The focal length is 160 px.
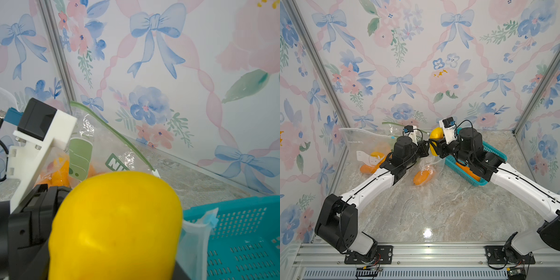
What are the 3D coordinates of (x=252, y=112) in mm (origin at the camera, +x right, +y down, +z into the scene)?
(255, -61, 435)

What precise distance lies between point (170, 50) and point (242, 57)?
6.00 inches

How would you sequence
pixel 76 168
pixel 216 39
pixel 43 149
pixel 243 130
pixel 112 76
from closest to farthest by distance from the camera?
pixel 43 149 < pixel 76 168 < pixel 216 39 < pixel 243 130 < pixel 112 76

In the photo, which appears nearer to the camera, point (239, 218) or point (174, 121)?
point (239, 218)

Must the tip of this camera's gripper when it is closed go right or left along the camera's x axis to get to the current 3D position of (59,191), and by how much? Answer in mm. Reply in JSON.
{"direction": "left", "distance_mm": 59}

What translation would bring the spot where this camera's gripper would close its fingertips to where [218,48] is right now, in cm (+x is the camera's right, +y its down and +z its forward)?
(18.7, -23.8, 29.8)

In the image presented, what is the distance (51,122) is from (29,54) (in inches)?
22.38

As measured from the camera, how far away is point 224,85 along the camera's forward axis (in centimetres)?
42.8

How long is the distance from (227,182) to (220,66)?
0.33 m

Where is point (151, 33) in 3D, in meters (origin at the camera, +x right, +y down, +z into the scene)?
(0.024, -0.260, 0.425)

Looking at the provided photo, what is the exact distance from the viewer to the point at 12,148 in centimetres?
12.2

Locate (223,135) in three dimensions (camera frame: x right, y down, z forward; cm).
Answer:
(22.2, -1.1, 49.9)

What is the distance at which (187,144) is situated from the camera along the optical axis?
569 mm

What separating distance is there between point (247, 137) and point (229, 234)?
0.745 feet

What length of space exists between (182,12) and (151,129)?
32.7 centimetres

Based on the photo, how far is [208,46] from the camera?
396mm

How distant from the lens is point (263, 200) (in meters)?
0.39

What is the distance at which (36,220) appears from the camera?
0.315ft

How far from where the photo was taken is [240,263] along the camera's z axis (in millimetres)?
399

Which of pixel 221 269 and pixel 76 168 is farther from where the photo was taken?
pixel 221 269

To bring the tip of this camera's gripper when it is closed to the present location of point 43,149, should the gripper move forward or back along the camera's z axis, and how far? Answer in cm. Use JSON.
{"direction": "forward", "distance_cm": 2.3}

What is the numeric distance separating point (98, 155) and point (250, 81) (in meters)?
0.36

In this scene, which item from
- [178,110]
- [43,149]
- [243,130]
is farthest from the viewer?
[178,110]

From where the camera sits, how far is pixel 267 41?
0.36m

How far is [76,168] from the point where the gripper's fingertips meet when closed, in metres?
0.29

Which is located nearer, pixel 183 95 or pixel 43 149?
pixel 43 149

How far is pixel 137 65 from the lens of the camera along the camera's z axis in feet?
1.61
